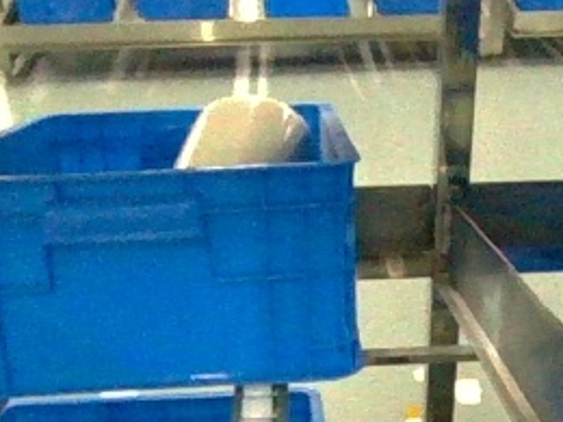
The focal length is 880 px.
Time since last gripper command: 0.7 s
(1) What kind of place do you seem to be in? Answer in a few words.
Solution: An industrial storage area
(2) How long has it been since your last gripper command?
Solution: It has been 0.7 seconds since my last gripper command.
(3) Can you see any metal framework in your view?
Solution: Yes, there is.
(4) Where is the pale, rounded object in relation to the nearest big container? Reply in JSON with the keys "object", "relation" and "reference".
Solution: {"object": "pale rounded object", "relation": "in", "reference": "blue plastic crate"}
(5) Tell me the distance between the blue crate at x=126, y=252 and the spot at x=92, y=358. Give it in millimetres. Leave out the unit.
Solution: 85
